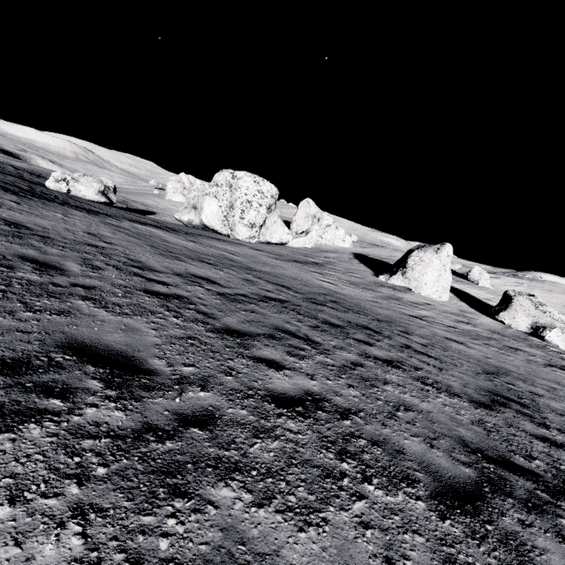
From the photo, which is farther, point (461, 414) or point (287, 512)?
point (461, 414)

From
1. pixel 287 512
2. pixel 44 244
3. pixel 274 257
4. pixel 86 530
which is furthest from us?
pixel 274 257

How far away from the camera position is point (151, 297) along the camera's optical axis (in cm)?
609

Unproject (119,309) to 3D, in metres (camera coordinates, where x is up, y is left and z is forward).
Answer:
(-0.48, 2.90, 5.03)

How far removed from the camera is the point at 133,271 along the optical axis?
7.56m

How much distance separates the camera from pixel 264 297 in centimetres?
948

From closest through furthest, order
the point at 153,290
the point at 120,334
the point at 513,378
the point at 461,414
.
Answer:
the point at 120,334, the point at 461,414, the point at 153,290, the point at 513,378

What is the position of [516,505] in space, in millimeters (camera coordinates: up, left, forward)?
(-2672, -2799, 3387)

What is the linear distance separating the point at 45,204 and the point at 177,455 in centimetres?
1634

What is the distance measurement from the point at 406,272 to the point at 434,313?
22.4 feet

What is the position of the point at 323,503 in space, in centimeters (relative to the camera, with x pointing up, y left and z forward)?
(-197, -37, 252)

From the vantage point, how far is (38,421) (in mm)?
2402

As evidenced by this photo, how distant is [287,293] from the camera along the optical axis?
11.3 m

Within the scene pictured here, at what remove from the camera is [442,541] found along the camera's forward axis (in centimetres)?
255

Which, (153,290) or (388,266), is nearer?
(153,290)

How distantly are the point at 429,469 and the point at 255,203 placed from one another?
28.9 m

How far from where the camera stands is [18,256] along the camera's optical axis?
5.98 m

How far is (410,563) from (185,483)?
75.0 inches

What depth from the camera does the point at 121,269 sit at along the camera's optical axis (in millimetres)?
7359

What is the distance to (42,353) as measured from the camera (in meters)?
3.25

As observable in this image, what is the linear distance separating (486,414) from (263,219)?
91.8 feet

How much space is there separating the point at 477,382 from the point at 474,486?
5507 millimetres

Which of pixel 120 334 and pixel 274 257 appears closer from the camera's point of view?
pixel 120 334
